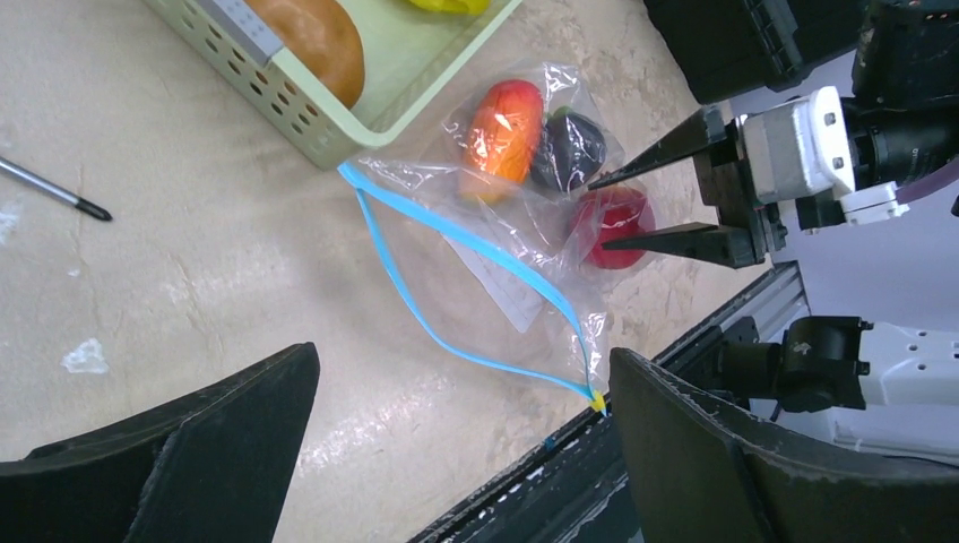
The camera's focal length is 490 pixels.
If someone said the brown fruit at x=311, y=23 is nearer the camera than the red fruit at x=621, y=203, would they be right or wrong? Right
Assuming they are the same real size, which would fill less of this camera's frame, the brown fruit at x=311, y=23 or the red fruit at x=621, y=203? The red fruit
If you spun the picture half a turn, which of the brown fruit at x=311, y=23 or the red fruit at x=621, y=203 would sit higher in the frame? The red fruit
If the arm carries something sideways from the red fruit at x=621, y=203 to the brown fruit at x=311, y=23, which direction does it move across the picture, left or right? Left
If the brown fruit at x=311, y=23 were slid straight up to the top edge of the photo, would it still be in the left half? Yes
